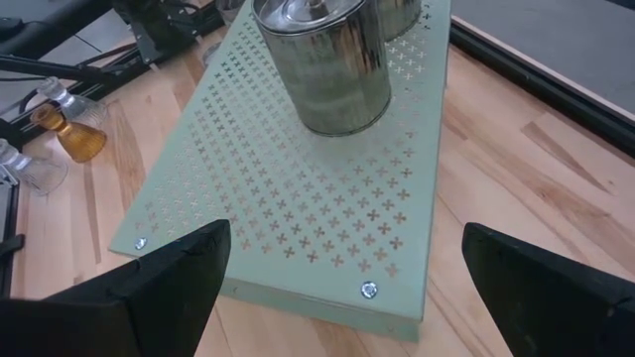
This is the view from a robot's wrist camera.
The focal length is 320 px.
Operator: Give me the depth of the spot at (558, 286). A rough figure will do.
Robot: roughly 0.07 m
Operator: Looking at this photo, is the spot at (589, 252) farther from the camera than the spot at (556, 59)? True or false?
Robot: false
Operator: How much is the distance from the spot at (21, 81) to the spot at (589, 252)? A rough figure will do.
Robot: roughly 1.01 m
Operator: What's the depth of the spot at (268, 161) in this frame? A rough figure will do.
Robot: roughly 0.24 m
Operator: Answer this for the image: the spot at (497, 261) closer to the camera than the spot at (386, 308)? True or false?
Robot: true
